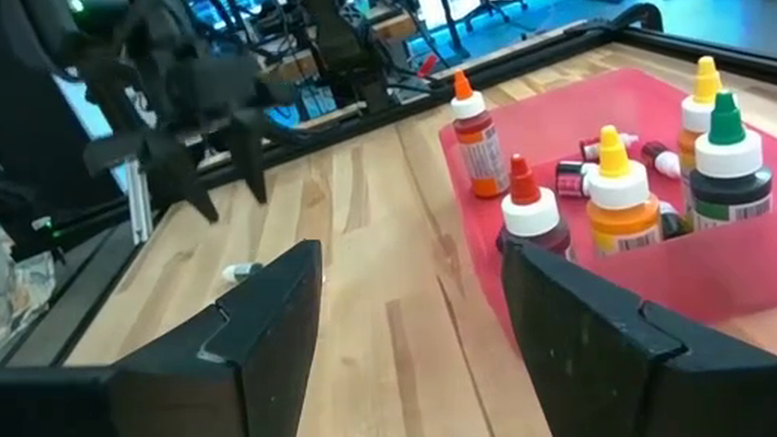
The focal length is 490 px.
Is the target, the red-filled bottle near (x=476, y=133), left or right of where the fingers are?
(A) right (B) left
(A) right
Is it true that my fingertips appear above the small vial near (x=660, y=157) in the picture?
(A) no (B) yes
(A) no
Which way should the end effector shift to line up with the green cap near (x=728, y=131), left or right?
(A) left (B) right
(B) right
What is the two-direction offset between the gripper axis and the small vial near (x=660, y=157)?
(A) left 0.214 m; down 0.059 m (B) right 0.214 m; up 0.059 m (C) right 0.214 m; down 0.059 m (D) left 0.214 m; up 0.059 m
(C) right 0.214 m; down 0.059 m
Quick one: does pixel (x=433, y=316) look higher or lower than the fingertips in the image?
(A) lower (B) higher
(A) lower
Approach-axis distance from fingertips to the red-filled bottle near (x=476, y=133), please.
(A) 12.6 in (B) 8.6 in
(A) 12.6 in
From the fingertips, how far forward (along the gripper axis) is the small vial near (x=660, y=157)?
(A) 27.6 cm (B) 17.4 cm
(A) 27.6 cm
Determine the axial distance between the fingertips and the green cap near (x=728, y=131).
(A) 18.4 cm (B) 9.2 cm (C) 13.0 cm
(C) 13.0 cm
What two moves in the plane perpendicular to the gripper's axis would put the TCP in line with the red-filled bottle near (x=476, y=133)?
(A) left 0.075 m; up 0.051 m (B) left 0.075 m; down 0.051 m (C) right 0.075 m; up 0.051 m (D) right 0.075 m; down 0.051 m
(D) right 0.075 m; down 0.051 m
